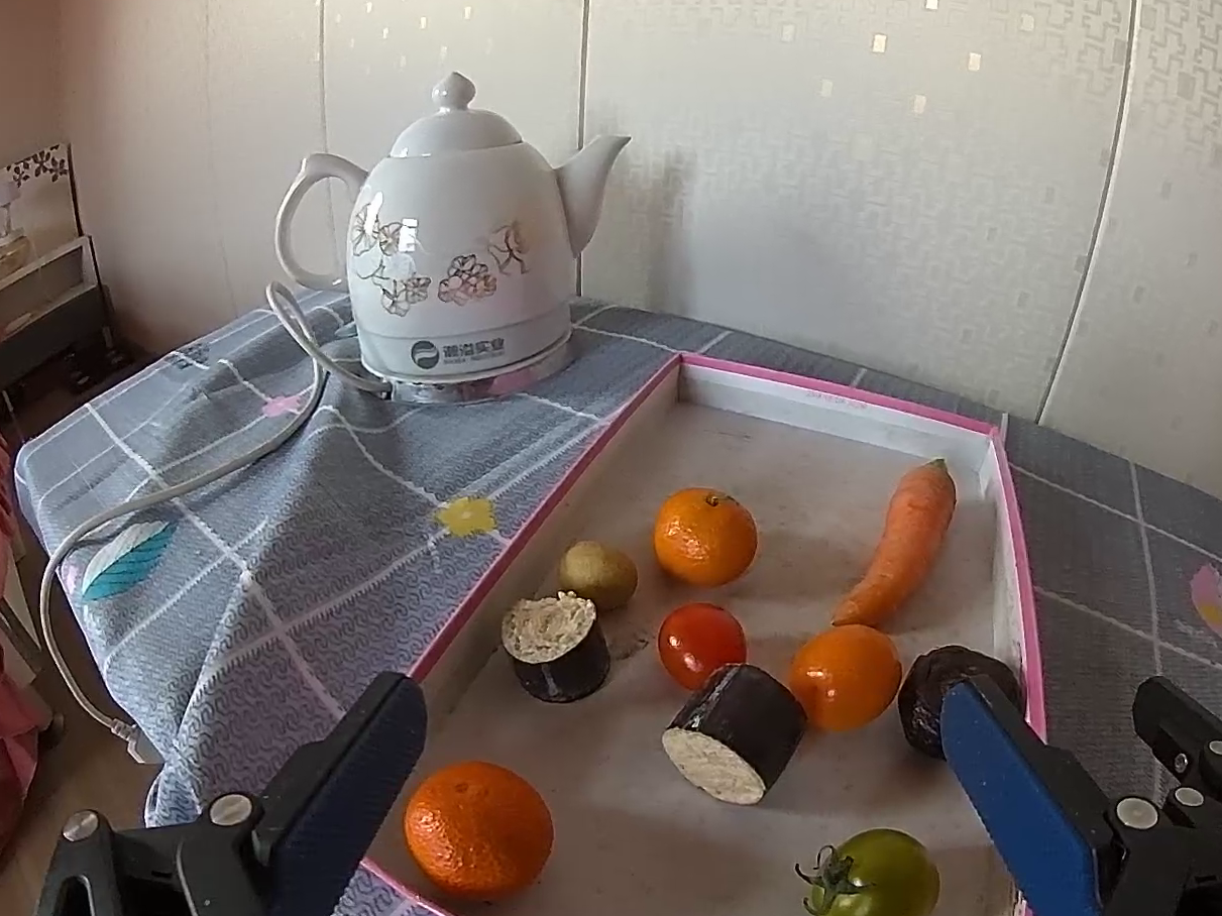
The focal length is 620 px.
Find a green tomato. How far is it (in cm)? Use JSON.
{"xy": [875, 887], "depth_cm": 12.3}
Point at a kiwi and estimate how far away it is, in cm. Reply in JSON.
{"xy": [597, 574], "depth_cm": 21.9}
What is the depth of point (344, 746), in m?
0.078
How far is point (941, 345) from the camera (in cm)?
40.2
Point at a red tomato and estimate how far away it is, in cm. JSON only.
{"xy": [700, 645], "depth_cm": 19.6}
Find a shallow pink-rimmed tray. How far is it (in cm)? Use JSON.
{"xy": [1011, 519], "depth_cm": 24.5}
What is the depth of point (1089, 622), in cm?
23.6
